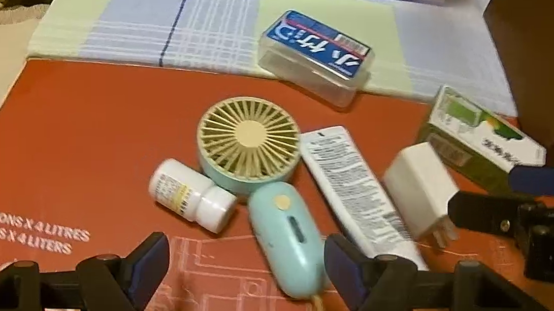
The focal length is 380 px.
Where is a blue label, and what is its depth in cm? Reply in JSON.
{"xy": [317, 57], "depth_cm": 27.3}
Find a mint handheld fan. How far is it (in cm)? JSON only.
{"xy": [258, 161], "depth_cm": 21.9}
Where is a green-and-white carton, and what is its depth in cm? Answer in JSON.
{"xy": [479, 138], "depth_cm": 25.3}
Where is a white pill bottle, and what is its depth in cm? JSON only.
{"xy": [192, 194], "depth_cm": 20.9}
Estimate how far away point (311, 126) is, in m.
0.281
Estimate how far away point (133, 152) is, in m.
0.252
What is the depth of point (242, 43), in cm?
32.0
